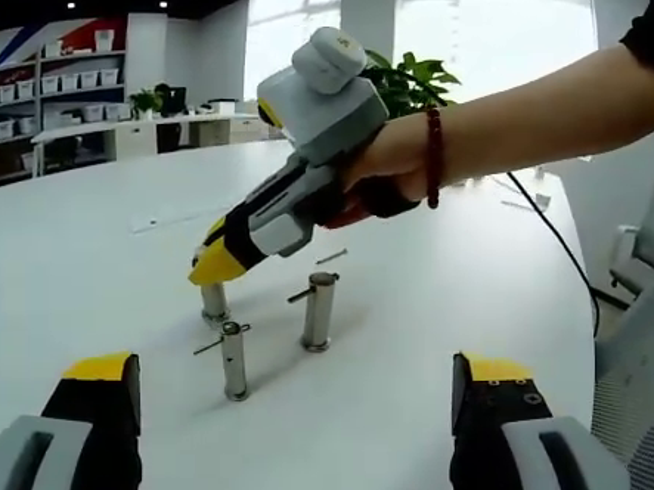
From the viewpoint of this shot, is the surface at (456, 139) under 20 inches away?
Yes.
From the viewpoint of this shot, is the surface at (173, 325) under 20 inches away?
Yes.
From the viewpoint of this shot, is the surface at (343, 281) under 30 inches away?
Yes.
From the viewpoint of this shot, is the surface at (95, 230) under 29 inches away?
Yes.
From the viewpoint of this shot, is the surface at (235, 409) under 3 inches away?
No.
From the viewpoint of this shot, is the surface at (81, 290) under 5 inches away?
No.
